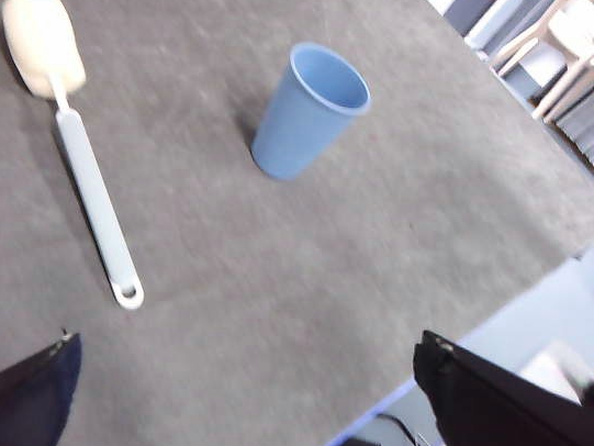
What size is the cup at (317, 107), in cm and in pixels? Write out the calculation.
Physical size: about 12.7 cm
Edges: (287, 179), (339, 56)
Size in pixels = sqrt((339 - 287)^2 + (179 - 56)^2) = 134 px
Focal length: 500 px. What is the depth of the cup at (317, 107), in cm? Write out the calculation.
Distance = focal length * physical size / size in pixels = 500 * 12.7 / 134 = 47.4 cm
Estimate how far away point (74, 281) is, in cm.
35.1
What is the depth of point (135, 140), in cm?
45.2
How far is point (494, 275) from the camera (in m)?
0.580
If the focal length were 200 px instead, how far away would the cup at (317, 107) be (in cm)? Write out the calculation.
Distance = focal length * physical size / size in pixels = 200 * 12.7 / 134 = 19.0 cm
